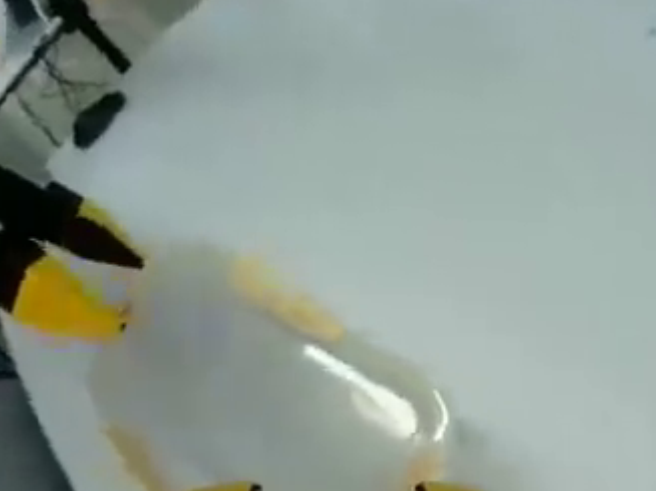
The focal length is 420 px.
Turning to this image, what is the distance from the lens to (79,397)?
302 millimetres

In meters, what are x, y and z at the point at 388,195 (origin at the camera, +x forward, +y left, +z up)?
(0.285, -0.041, 0.034)

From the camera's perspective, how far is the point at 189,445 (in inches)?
9.62

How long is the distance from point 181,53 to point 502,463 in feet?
2.073

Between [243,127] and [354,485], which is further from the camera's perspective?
[243,127]

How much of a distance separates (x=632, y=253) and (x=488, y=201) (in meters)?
0.097

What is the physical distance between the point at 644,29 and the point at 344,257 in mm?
362

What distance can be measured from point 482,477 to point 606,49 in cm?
35.0

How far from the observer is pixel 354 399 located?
0.224 metres

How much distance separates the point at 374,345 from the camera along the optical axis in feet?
0.772

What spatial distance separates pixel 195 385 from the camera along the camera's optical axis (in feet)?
0.872

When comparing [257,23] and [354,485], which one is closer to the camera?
[354,485]

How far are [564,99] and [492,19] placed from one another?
0.134m

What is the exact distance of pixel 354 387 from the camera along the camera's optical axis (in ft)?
0.745

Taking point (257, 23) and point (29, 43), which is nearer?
point (257, 23)

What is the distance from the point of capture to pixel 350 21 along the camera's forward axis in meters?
0.429

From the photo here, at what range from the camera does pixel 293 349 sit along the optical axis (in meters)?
0.253

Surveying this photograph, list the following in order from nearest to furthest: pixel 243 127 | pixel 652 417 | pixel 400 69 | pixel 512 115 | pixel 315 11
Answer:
1. pixel 652 417
2. pixel 512 115
3. pixel 400 69
4. pixel 243 127
5. pixel 315 11

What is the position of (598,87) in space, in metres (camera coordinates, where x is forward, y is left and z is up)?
(0.267, -0.209, 0.130)

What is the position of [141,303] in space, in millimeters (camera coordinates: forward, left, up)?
(325, 154, -46)

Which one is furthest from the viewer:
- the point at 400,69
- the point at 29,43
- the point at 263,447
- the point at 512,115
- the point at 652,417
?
the point at 29,43

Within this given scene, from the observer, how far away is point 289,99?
1.265 ft

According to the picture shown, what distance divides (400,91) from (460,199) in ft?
0.414
